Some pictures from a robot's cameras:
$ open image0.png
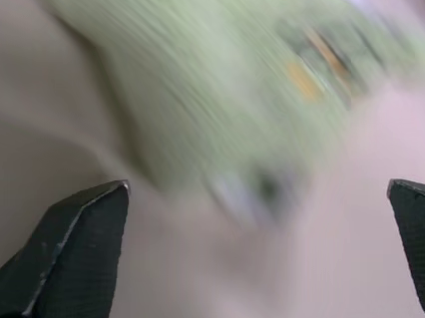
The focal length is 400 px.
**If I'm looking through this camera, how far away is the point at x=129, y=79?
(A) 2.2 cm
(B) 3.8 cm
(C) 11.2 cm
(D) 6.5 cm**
C

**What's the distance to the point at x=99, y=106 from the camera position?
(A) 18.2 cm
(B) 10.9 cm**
B

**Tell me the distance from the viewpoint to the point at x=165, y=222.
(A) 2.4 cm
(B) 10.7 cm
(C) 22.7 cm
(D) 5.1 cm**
B

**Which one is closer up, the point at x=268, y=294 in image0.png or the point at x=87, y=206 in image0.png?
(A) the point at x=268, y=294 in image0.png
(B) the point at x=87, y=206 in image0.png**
B

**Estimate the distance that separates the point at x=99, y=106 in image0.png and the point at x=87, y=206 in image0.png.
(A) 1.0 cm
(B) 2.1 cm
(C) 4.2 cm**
C

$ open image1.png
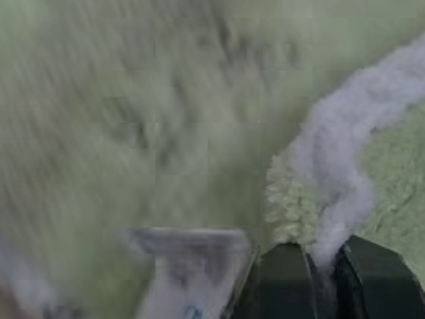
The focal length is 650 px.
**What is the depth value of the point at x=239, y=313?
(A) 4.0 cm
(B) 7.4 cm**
B

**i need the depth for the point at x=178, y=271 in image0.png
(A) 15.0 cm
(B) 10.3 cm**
B

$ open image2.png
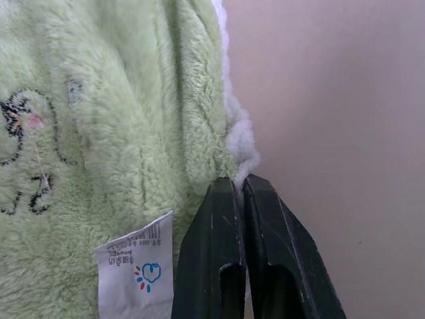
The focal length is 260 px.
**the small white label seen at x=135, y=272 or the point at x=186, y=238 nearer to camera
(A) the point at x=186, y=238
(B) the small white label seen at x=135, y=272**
A

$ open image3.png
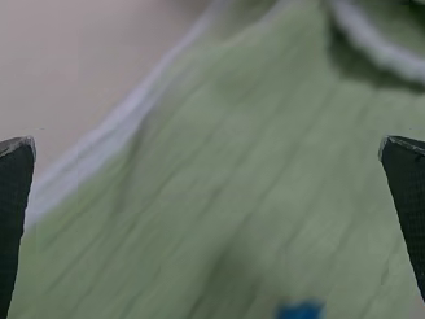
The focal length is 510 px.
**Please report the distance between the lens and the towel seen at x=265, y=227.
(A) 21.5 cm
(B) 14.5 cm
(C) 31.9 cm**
B

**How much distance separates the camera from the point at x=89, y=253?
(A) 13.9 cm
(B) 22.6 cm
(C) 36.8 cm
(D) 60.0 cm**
A

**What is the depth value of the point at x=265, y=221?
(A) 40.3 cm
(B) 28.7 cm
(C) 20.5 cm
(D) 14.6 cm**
D

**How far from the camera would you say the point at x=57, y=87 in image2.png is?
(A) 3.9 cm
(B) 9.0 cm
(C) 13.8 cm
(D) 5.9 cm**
B

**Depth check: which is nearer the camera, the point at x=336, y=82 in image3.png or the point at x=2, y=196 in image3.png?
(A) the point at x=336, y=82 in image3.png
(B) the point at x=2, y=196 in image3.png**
B

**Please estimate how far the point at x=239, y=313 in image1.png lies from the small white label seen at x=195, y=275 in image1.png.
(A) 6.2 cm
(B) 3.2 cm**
A

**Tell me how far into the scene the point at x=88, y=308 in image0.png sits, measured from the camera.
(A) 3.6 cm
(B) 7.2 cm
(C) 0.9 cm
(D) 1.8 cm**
B

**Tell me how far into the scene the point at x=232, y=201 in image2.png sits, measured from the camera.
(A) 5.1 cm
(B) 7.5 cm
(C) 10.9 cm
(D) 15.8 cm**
B

